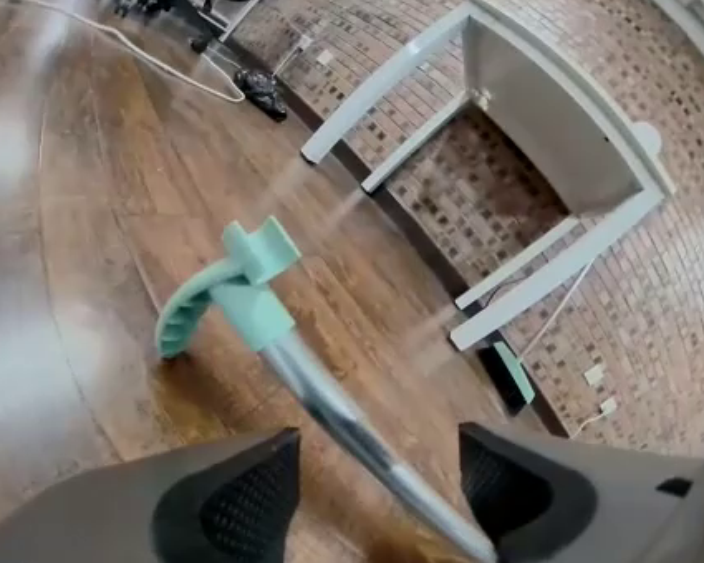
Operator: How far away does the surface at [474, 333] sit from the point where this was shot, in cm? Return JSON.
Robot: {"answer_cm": 60.9}
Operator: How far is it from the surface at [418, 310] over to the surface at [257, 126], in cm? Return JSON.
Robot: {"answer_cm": 63.6}
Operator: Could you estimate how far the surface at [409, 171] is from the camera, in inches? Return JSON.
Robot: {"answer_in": 45.1}
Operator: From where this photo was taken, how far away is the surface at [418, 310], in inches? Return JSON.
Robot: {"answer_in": 22.5}
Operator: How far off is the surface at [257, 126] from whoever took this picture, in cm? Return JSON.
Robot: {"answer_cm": 60.4}
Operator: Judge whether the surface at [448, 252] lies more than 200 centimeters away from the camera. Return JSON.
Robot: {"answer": false}
